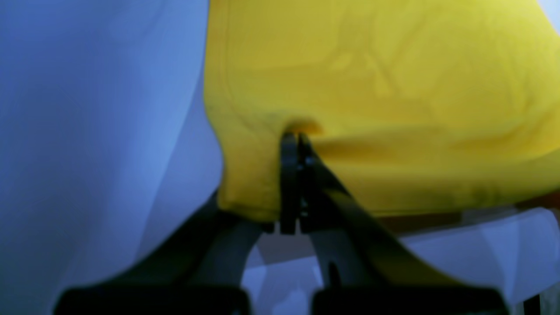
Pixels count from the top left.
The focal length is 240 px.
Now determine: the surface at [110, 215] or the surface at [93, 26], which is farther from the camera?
the surface at [93, 26]
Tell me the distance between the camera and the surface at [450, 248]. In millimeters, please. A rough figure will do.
220 millimeters
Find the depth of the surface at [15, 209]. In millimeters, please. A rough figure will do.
172 millimeters
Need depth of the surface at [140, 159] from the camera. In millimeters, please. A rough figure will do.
200 millimeters
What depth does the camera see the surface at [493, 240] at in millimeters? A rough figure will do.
230 millimeters
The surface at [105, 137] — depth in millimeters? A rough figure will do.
200 millimeters
